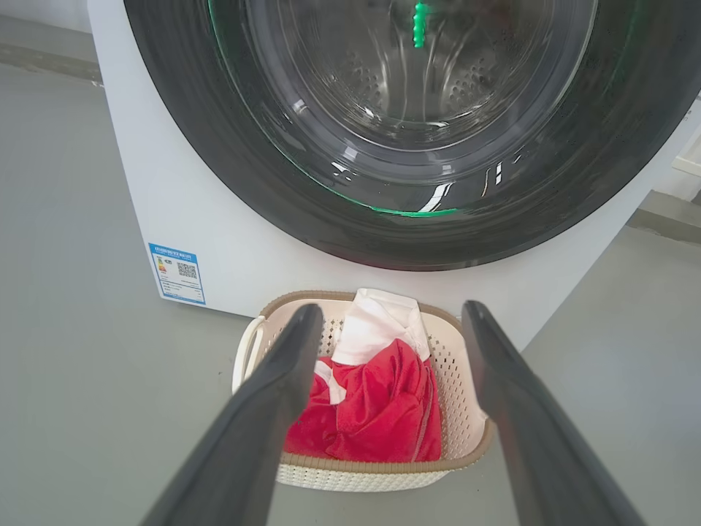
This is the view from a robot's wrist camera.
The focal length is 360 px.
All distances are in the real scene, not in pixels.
The segment joining point x=377, y=117 and point x=588, y=317 has a length of 67.2 centimetres.
The segment joining point x=225, y=182 and point x=473, y=64 has a length of 28.0 centimetres.
The segment joining point x=286, y=21 and point x=350, y=153 has a length of 13.9 centimetres.
The distance from the camera to point x=683, y=243 is 107.1 centimetres.
Point x=588, y=317 has a depth from the camera of 73.4 centimetres.
Measured from the camera, point x=225, y=182 is 39.0 centimetres away.
From the look of it, point x=377, y=117 is 38.8 centimetres from the camera.
From the lens, point x=473, y=64 is about 32.5 centimetres away.
